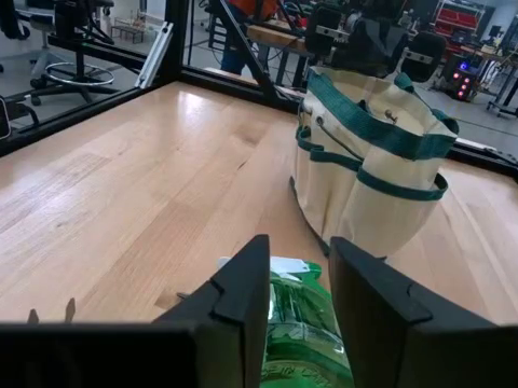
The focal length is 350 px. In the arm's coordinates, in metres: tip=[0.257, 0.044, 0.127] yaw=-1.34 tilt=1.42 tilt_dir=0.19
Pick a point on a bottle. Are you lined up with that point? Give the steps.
Bottle: at (297, 322)
Spot straight below the gripper: below the image
Offset right in the image ≈ 0.025 m
Offset up in the image ≈ 0.055 m
Image right, in the arm's axes = (cos(yaw), sin(yaw)) = (cos(-1.34), sin(-1.34)) = (0.229, -0.973)
Image up, in the arm's axes = (-sin(yaw), cos(yaw)) = (0.973, 0.229)
Move = offset right · image right + offset up · image up = 0.025 · (0.229, -0.973) + 0.055 · (0.973, 0.229) = (0.059, -0.012) m
Goal = tip + move = (0.257, 0.044) + (0.059, -0.012) = (0.316, 0.032) m
Distance to move = √(0.059² + (-0.012)²) = 0.060 m
Lined up (within 0.02 m)? 0.060 ≥ 0.02, so no
